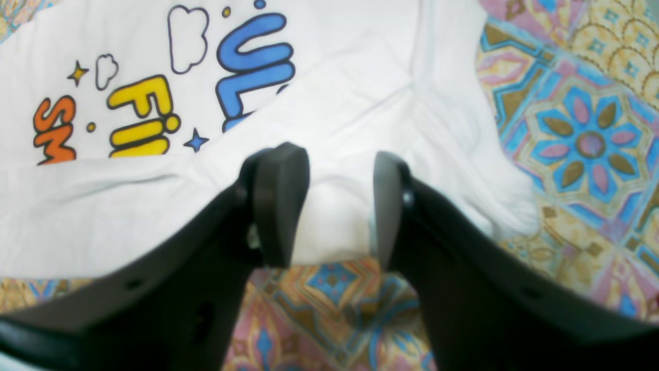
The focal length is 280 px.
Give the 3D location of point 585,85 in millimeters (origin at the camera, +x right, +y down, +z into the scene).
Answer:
(171, -68, 186)

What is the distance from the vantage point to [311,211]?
219 millimetres

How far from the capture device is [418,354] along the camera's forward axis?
0.635 ft

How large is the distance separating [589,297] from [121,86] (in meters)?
0.42

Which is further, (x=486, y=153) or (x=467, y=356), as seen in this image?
(x=486, y=153)

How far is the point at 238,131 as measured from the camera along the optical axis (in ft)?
0.81

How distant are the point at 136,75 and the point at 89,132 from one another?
77 mm

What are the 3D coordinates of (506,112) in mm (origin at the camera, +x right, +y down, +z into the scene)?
(123, -52, 196)

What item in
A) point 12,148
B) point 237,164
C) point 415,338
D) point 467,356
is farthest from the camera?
point 12,148

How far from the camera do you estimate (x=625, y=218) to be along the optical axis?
173 mm

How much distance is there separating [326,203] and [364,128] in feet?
0.21

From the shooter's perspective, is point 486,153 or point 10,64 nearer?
point 486,153

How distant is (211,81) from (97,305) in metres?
0.25

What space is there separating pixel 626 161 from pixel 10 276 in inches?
21.69

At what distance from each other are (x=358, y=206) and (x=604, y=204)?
0.514 feet

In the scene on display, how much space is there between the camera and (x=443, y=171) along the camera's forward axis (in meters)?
0.20

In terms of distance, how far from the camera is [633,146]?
17.6cm

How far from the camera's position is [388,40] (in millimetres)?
223

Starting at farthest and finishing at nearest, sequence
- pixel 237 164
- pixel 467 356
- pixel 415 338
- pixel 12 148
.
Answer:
pixel 12 148 → pixel 237 164 → pixel 415 338 → pixel 467 356

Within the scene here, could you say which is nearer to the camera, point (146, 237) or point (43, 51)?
point (146, 237)

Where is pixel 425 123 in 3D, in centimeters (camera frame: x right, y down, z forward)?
(7.1, -4.6, 20.8)

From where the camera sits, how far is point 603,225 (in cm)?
17.5

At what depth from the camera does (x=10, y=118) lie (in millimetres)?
321
